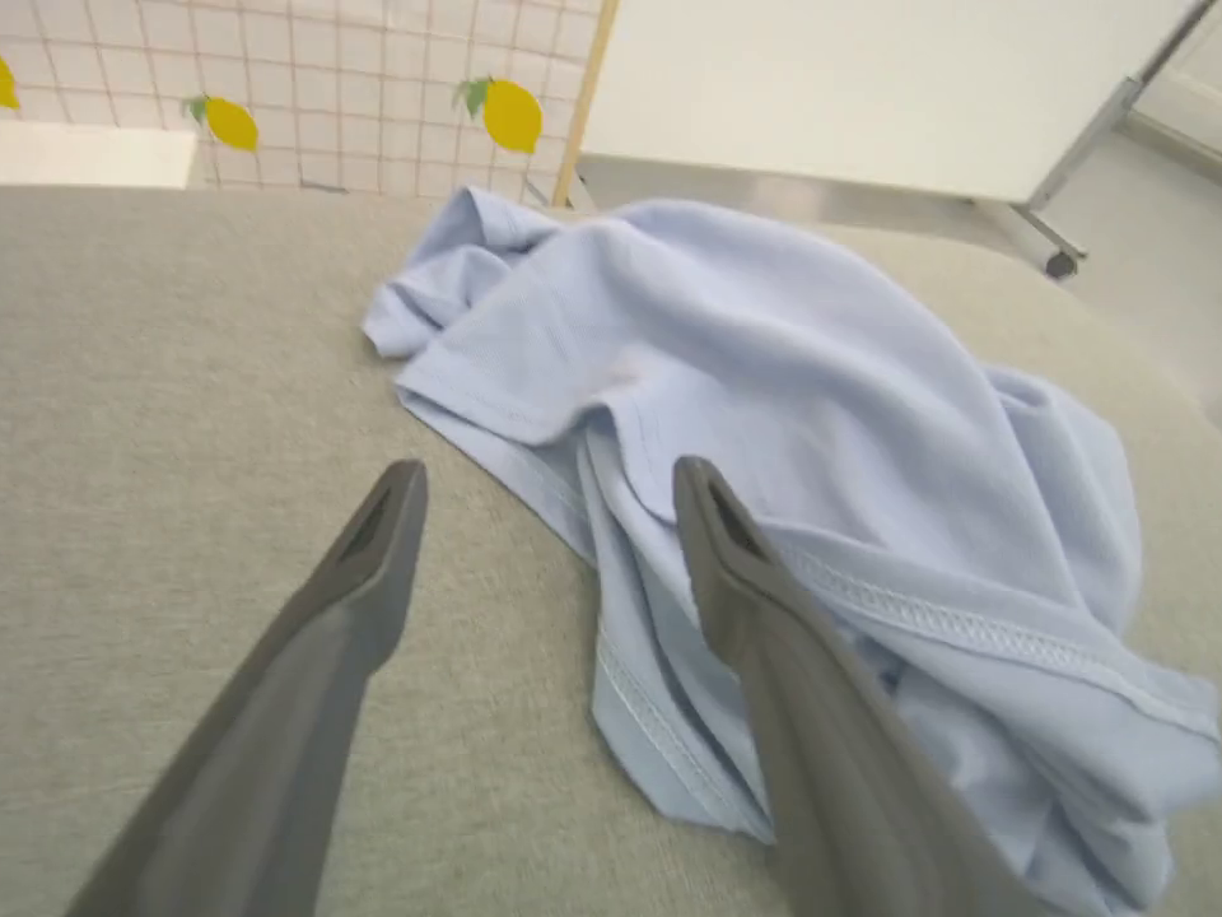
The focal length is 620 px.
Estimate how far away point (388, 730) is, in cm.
16.4
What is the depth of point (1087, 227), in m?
1.452
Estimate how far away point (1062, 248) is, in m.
1.411
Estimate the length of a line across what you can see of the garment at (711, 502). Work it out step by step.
Real size ~ 28.6 cm
Endpoints: (383, 288), (1179, 808)
Size in the image = sqrt((1179 - 383)**2 + (808 - 288)**2) = 951 px
